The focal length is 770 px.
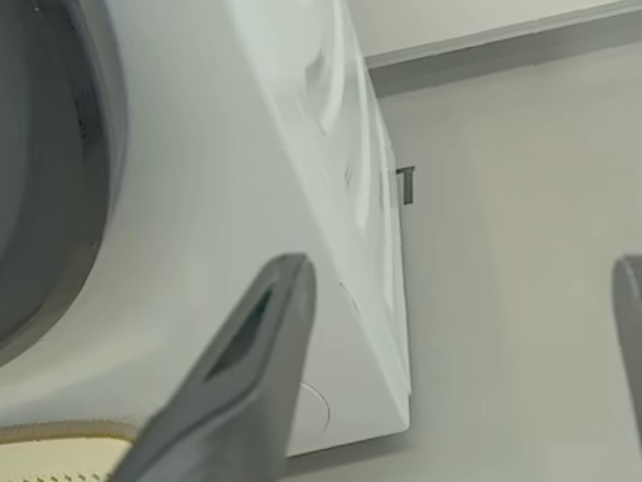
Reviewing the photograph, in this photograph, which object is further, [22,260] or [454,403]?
[454,403]

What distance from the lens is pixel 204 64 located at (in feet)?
1.324

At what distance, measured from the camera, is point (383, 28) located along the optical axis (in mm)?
998

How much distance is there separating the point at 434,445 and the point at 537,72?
1.943 feet

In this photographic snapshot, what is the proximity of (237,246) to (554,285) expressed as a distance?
0.353 m

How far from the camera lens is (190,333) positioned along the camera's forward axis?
527mm

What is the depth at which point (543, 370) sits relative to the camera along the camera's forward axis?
0.634 m

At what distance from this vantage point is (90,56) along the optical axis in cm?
36.7

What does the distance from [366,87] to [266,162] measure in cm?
35.7

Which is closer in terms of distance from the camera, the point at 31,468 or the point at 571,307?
the point at 31,468

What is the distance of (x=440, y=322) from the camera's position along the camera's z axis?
71.5cm

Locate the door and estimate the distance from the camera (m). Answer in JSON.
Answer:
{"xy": [62, 164], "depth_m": 0.398}

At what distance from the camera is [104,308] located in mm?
512

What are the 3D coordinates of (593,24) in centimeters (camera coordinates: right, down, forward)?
(39.5, -31.8, 106.8)

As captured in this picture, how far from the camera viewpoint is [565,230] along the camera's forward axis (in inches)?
29.92

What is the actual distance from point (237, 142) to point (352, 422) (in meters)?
0.254

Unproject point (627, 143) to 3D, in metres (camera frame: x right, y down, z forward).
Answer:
(0.347, -0.111, 0.835)

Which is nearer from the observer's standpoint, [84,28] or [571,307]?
[84,28]
